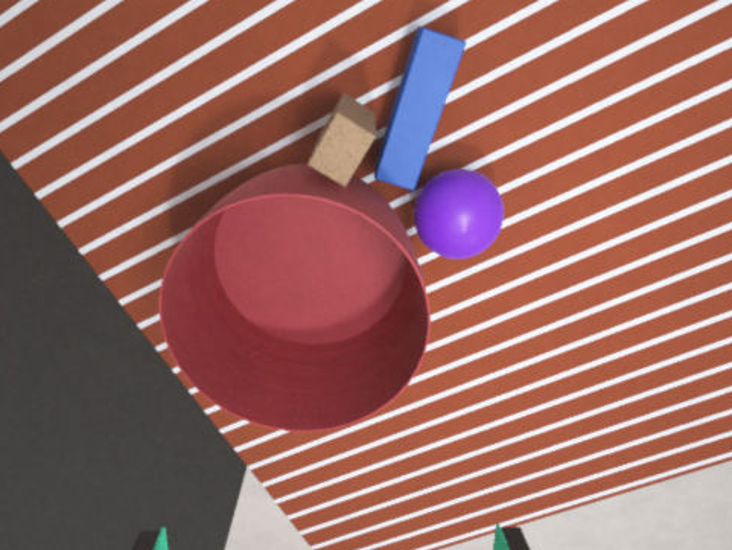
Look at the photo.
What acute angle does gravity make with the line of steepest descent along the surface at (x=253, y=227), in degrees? 90
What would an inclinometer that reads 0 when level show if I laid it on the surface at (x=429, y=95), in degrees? 0
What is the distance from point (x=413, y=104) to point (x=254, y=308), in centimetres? 22
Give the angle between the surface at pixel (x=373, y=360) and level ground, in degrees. 85
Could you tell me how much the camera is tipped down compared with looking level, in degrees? 65
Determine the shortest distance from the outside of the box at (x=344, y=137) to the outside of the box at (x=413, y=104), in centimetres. 1
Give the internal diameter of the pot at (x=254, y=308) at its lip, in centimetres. 18
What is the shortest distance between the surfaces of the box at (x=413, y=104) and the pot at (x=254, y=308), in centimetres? 1
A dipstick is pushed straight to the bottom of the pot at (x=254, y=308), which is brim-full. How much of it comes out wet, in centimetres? 11
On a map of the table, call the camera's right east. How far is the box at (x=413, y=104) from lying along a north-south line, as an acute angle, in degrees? 16
